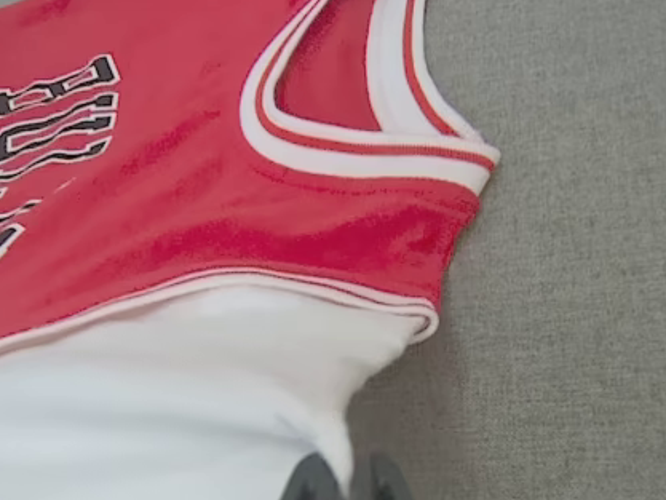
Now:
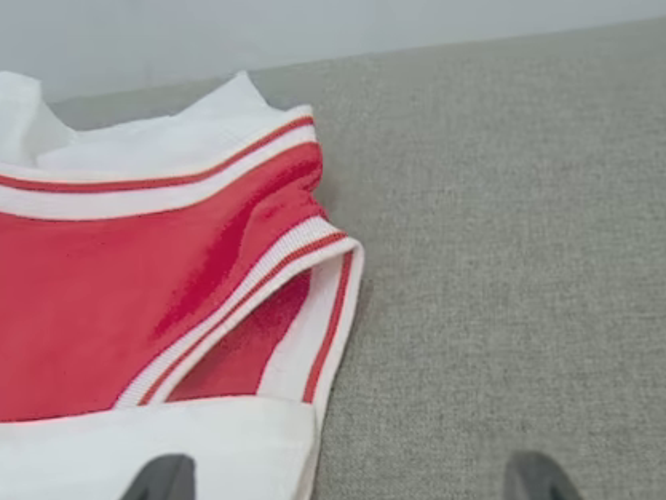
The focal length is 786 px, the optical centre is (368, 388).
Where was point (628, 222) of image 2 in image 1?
out of view
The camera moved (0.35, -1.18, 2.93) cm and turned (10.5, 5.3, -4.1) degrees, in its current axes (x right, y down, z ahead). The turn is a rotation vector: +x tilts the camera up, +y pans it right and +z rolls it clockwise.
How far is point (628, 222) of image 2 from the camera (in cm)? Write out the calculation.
In image 1: out of view, so can't triangulate
Depth by eye: about 25.1 cm
